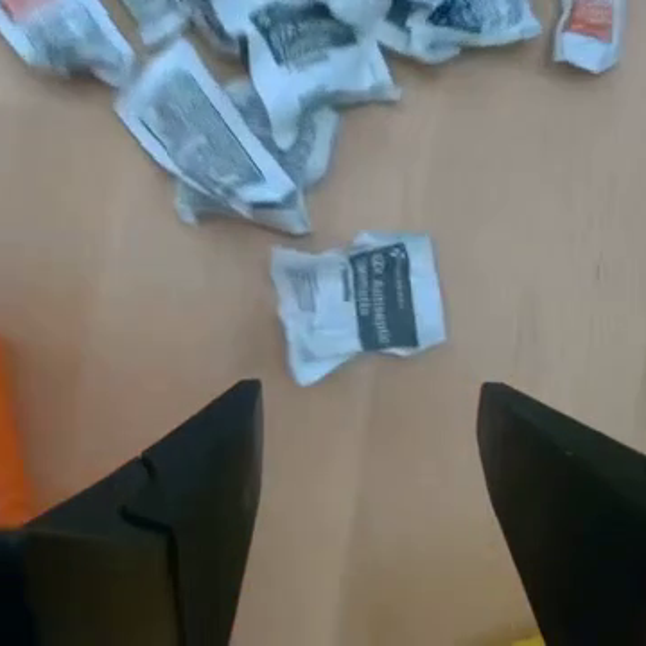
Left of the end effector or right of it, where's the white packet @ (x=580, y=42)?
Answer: Right.
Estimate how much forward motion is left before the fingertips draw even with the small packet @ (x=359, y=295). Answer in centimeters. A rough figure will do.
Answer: 8cm.
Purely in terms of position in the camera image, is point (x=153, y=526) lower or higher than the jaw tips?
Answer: Lower.
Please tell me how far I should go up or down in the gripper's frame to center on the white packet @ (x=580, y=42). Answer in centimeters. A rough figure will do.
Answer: Up by 8cm.
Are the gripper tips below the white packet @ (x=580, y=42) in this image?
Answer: Yes.
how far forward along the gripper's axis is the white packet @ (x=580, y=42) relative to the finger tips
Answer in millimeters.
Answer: 121mm.
